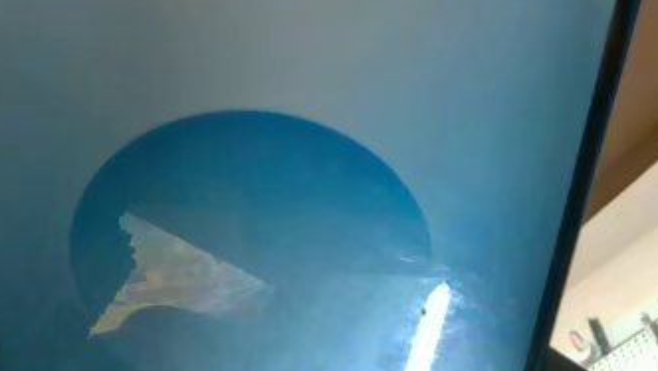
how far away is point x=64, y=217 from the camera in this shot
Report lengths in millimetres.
76 millimeters

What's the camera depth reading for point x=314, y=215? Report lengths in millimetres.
77 millimeters

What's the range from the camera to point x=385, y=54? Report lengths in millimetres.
68 millimeters

